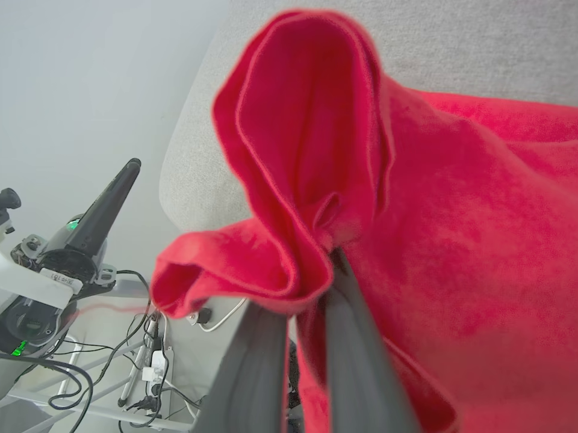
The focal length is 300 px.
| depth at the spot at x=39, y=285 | 22.6 cm. |
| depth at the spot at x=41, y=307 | 25.2 cm. |
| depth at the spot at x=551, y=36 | 14.8 cm. |
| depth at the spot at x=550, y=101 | 14.2 cm. |
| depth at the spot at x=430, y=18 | 20.6 cm. |
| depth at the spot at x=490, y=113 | 15.3 cm. |
